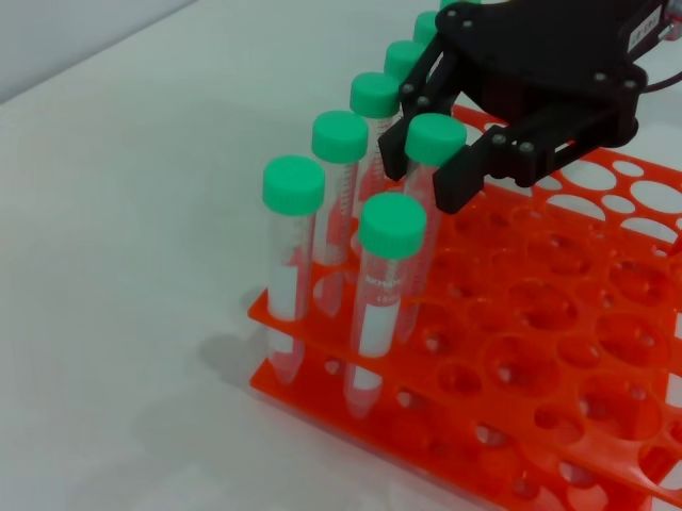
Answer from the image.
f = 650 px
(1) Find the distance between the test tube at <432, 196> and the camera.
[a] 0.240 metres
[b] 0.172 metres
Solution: a
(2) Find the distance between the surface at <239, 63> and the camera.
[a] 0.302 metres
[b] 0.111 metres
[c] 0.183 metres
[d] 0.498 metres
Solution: d
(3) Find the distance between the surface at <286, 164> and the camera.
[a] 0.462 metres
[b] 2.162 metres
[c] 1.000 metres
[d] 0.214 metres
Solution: d
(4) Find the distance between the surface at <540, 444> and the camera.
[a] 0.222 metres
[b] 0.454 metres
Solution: a
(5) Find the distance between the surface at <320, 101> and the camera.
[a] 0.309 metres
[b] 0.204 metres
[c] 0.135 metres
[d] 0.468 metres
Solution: d
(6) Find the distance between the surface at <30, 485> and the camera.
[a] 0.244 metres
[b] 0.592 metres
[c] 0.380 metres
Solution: a
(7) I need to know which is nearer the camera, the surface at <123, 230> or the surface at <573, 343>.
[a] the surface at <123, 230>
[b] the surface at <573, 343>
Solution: b
